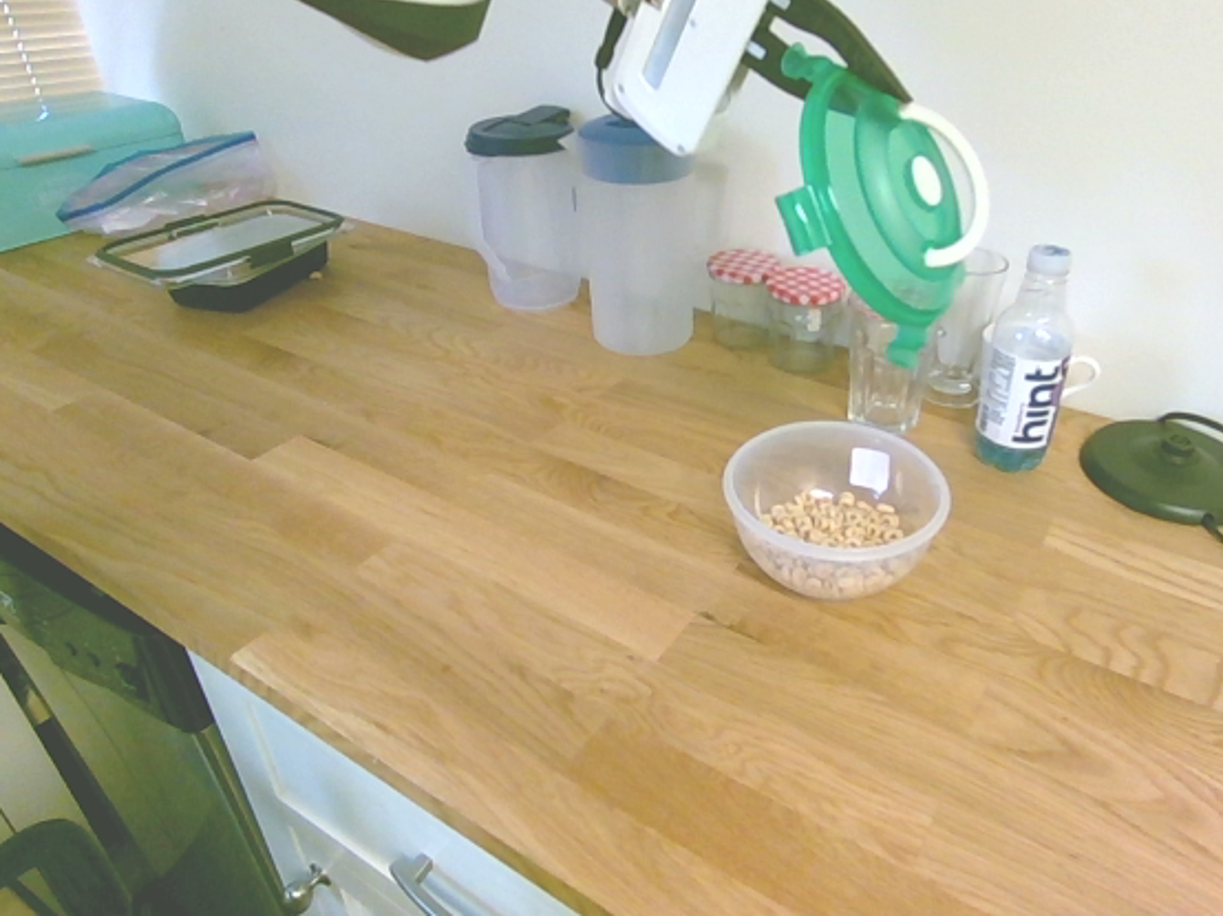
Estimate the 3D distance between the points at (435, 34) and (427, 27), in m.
0.007
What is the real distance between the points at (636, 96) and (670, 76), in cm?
2.8
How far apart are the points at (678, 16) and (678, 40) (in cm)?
1.4
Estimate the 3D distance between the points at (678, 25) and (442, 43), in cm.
14.0
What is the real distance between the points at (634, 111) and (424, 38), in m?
0.138
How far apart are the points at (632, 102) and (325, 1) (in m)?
0.191
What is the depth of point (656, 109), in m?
0.557
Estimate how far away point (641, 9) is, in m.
0.534
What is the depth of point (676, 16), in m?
0.529
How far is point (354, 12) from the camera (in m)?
0.453
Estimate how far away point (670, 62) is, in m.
0.540
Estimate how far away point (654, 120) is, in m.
0.561
